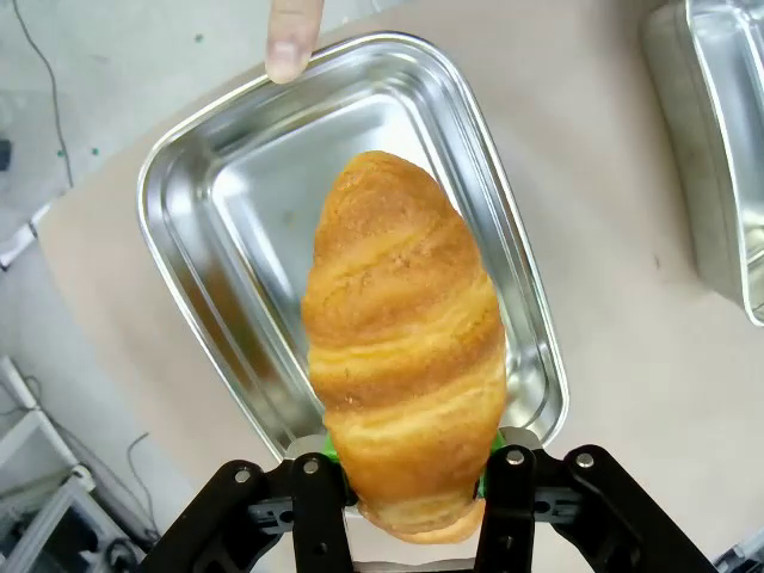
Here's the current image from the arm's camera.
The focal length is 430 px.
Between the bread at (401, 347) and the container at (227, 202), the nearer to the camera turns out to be the bread.
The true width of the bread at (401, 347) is 51 millimetres.
